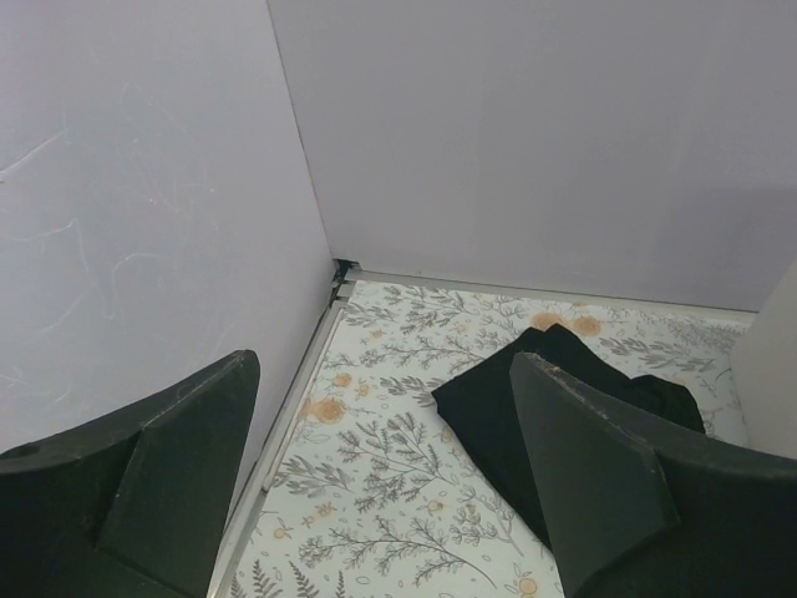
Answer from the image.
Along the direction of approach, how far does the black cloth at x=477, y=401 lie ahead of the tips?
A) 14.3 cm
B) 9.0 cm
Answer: A
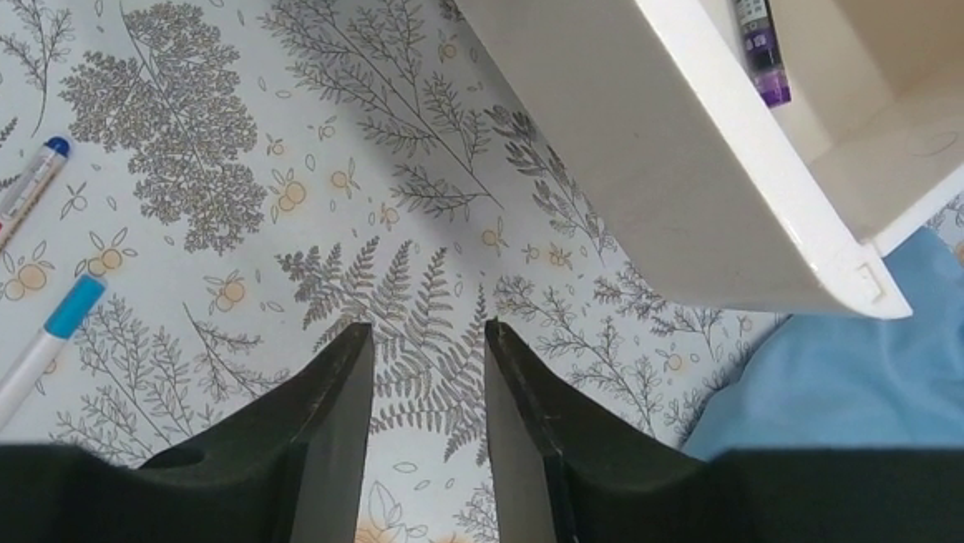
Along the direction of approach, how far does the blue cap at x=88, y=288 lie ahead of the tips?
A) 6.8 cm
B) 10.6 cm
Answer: B
